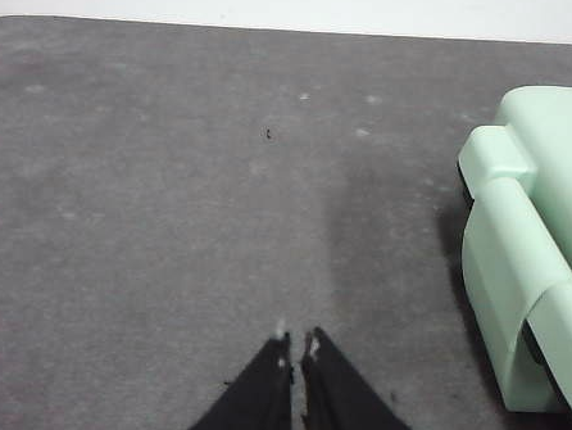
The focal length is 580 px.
Prompt: Please report the distance between the lens and the spot at (180, 84).
A: 81.1 centimeters B: 53.5 centimeters
Response: B

Prompt: Let me know the depth of the spot at (58, 206).
A: 6.2 centimeters B: 20.1 centimeters C: 11.1 centimeters D: 36.3 centimeters
Response: D

Prompt: Which has the lower depth value, the spot at (236, 176) or the spot at (455, 262)?
A: the spot at (236, 176) B: the spot at (455, 262)
Response: B

Prompt: Depth to the spot at (182, 245), please.
A: 33.5 centimeters B: 20.1 centimeters C: 55.7 centimeters
Response: A

